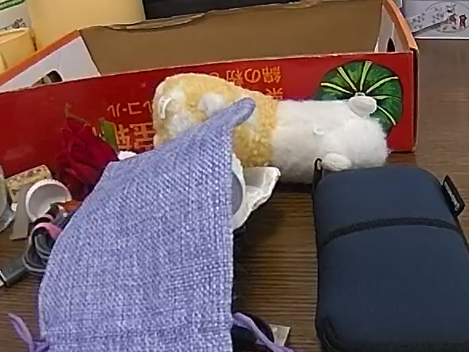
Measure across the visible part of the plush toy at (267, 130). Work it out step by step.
Actual size ≈ 13.1 cm
Opposite edges: (153, 115), (386, 146)
Size in the image = sqrt((386 - 153)^2 + (146 - 115)^2) = 235 px
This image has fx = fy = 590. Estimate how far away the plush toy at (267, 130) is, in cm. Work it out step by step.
Distance = focal length * actual size / size in the image = 590 * 13.1 / 235 = 32.9 cm
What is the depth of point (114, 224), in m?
0.257
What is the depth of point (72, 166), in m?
0.338
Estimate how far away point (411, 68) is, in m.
0.351
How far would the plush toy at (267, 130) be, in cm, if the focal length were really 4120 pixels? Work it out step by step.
Distance = focal length * actual size / size in the image = 4120 * 13.1 / 235 = 229.7 cm
